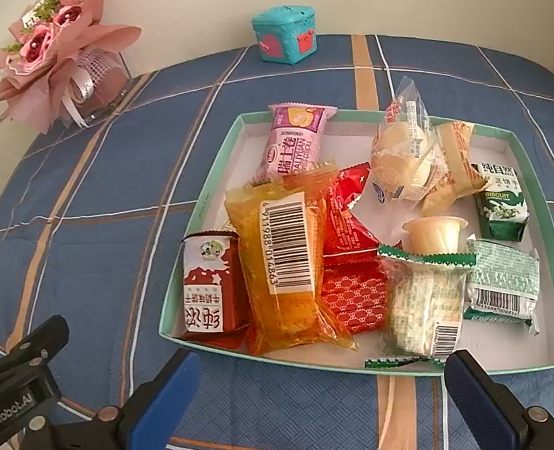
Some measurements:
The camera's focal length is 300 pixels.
**Need to know the nearer one: pixel (144, 323) or pixel (387, 18).**
pixel (144, 323)

**For this image, determine the depth of pixel (227, 203). Give it in mm. Just the number.**
188

**Relative to pixel (547, 153), how far back does pixel (204, 65) sit (mm)? Just the number.**
255

**i need the depth for pixel (424, 447)
Give it in mm. Just the number.**
129

**Pixel (520, 305) is how far from the camera (mm)? Just the number.**
138

